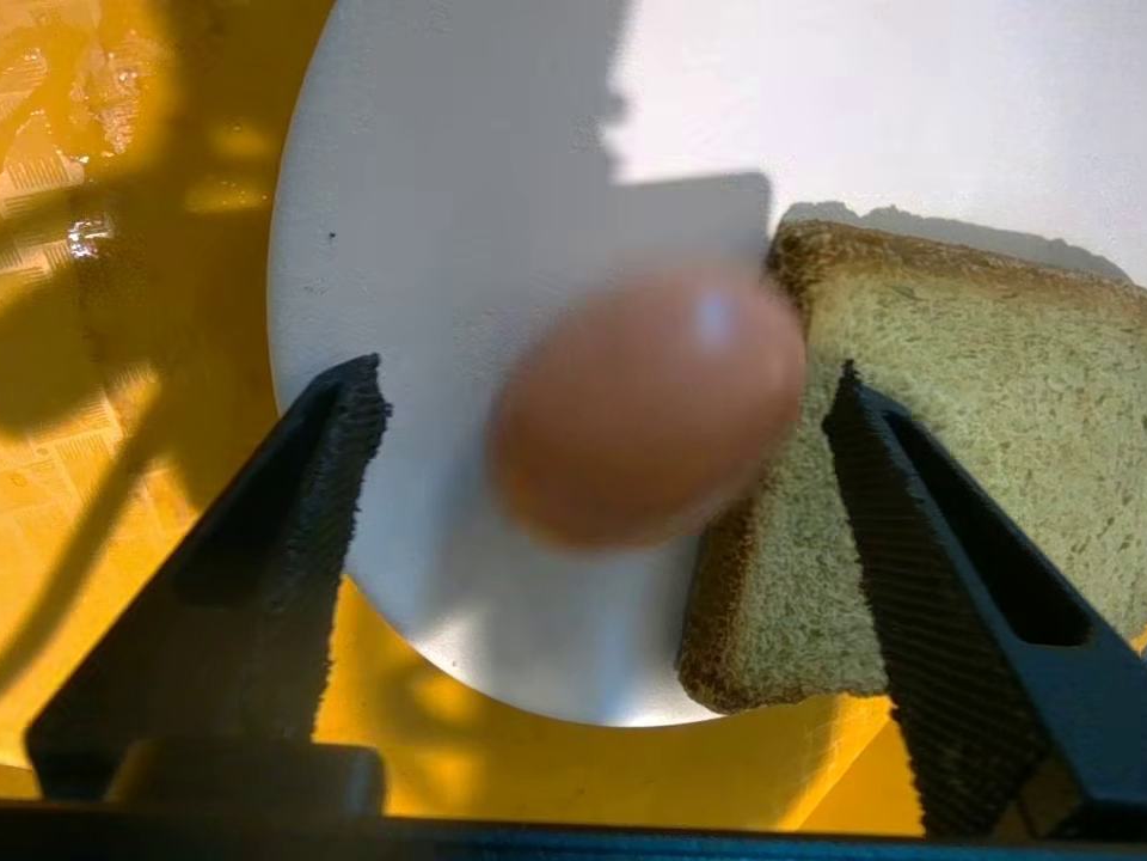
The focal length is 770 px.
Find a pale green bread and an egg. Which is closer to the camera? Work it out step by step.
Pale green bread: pixel (1068, 380), depth ~ 16.2 cm
Egg: pixel (649, 398), depth ~ 13.2 cm
Comparison: 13.2 < 16.2
Closer to the camera: egg
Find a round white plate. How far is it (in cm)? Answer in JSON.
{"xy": [543, 141], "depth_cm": 12.2}
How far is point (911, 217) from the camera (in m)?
0.156
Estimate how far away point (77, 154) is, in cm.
10.9
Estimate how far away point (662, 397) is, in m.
0.131
